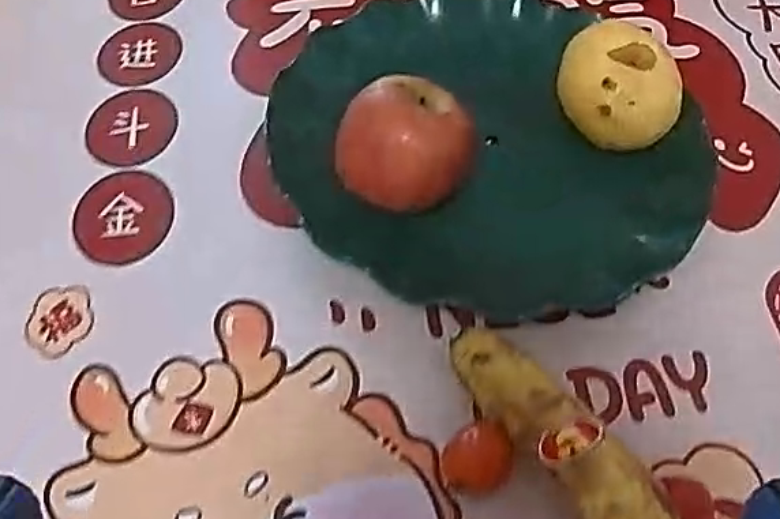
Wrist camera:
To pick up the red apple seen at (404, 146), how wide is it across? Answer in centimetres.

6.4 cm.

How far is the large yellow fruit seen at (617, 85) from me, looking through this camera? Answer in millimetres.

411 mm.

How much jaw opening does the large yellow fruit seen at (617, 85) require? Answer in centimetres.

7.0 cm.

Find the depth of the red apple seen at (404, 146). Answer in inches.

15.2 in.

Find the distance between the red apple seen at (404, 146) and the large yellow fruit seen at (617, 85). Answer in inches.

4.7 in.

